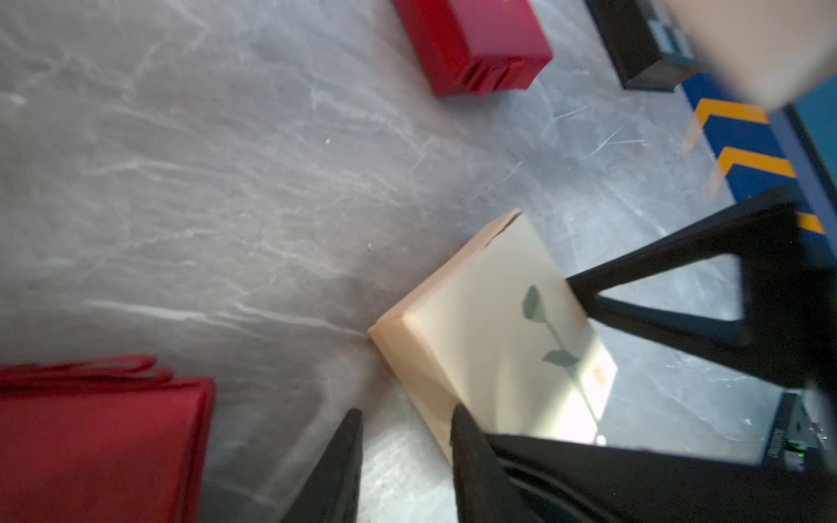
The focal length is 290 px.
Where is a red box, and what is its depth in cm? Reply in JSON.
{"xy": [481, 44], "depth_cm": 15.9}
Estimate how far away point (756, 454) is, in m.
0.27
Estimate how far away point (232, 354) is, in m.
0.11
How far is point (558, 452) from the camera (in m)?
0.07
